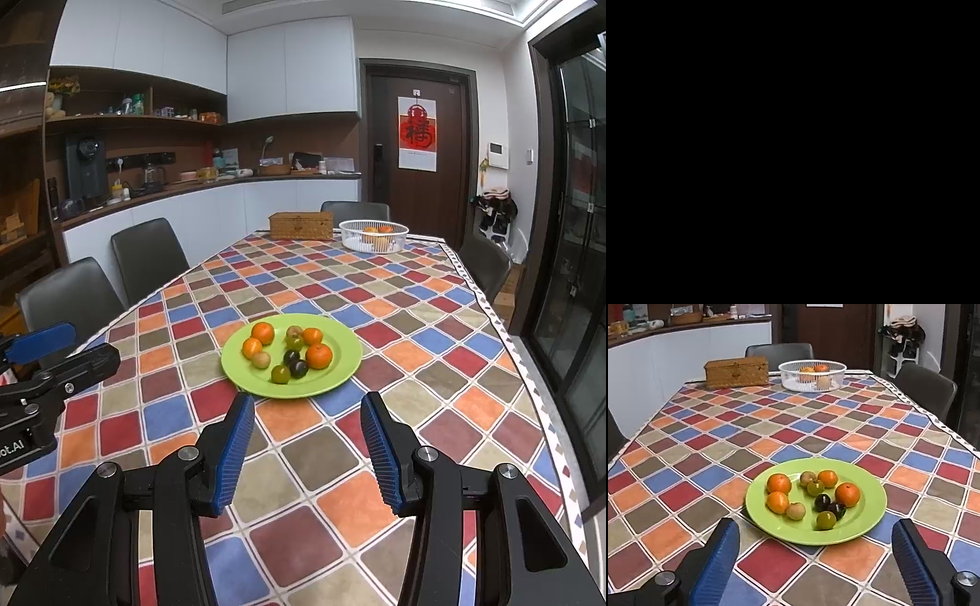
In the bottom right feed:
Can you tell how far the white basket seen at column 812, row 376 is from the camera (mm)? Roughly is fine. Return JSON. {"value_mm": 968}
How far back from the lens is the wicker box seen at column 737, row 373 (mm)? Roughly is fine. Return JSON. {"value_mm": 1068}
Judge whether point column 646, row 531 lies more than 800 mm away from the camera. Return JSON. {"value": false}
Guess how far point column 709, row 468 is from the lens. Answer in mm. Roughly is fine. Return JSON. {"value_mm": 558}
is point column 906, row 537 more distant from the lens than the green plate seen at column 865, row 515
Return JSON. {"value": false}
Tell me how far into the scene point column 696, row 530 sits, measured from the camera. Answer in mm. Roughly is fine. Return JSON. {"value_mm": 403}
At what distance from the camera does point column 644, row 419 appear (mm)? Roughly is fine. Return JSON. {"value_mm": 1700}
